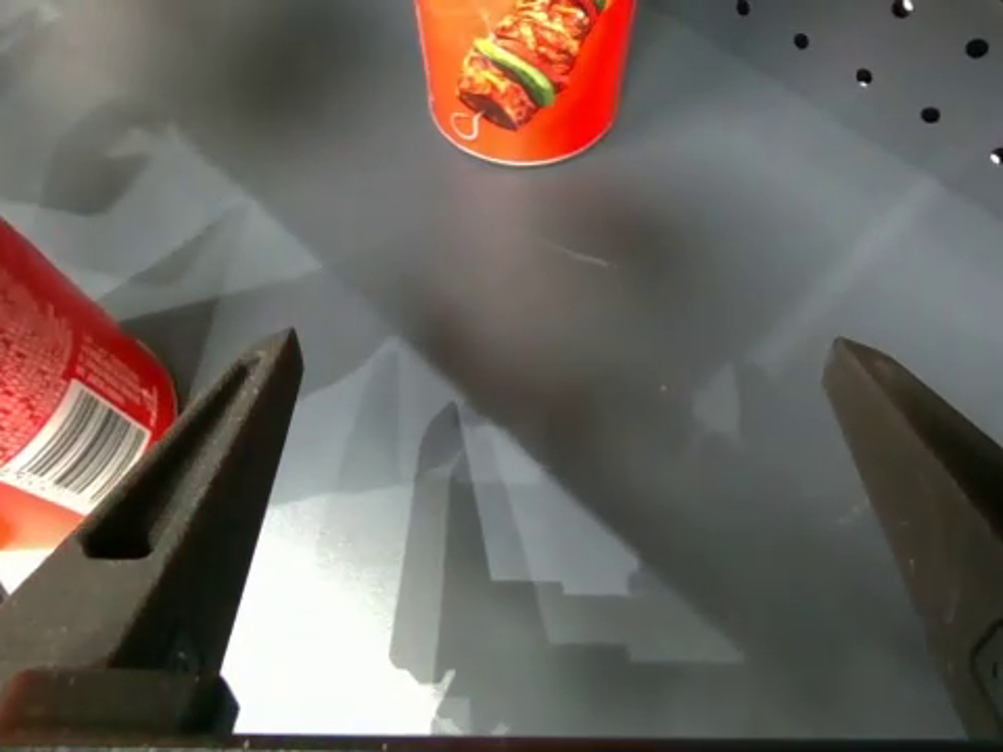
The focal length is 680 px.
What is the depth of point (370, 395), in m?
0.21
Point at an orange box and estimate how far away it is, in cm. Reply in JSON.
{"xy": [525, 55], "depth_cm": 21.0}
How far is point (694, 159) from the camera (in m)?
0.26
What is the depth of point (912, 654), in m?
0.18
